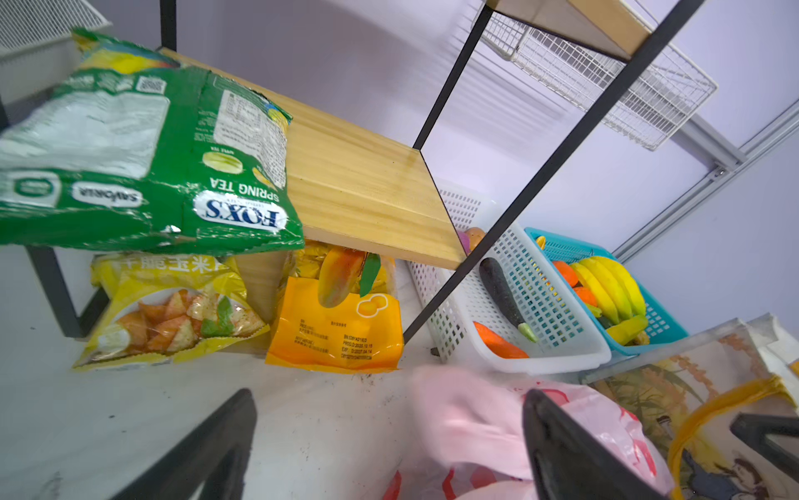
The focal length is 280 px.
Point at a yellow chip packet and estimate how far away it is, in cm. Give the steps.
Location: (345, 337)
Endpoints: (278, 300), (401, 322)
Size in the image = sqrt((401 - 278)^2 + (322 - 300)^2) = 125 px
Physical size ≈ 12.3 cm
Depth = focal length * physical size / size in the image = 280 * 12.3 / 125 = 27.6 cm
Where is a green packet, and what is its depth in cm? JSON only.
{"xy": [145, 162], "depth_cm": 13.1}
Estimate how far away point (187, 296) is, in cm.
24.0
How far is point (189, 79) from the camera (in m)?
0.17
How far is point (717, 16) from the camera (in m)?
0.45
